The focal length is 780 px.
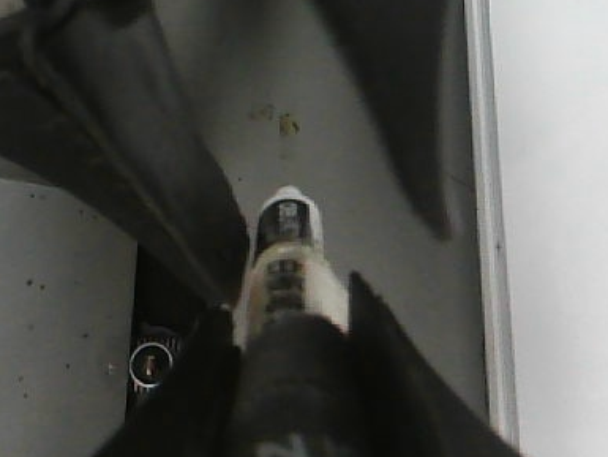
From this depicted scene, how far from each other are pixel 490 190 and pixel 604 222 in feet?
0.258

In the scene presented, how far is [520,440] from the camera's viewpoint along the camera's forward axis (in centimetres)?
42.5

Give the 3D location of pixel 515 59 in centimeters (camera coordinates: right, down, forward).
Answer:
(12.4, -9.9, 45.2)

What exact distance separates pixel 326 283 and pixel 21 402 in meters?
0.574

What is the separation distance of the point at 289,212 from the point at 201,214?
2.5 centimetres

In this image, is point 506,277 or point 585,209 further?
point 506,277

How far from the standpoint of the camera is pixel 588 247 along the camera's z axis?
39.9 cm

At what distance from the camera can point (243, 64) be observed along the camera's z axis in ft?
3.866

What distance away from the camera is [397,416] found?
82 mm

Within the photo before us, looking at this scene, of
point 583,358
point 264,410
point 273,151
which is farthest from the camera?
point 273,151

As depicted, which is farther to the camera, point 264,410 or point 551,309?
point 551,309

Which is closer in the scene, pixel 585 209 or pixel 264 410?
pixel 264 410

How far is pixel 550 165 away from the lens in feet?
1.390

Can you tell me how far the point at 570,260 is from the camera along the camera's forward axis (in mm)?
407

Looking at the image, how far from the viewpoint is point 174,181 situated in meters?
0.146

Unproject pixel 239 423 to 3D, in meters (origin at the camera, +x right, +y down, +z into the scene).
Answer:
(-0.007, 0.020, 0.083)

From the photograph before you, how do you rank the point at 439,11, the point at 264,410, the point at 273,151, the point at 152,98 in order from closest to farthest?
the point at 264,410, the point at 439,11, the point at 152,98, the point at 273,151

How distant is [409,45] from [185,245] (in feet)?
0.195

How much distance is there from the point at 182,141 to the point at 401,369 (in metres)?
0.074

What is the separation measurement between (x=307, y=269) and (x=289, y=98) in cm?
104.4

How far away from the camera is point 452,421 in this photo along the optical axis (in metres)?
0.078

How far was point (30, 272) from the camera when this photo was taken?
26.71 inches

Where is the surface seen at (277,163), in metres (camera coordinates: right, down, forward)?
(-0.040, -0.095, 1.143)
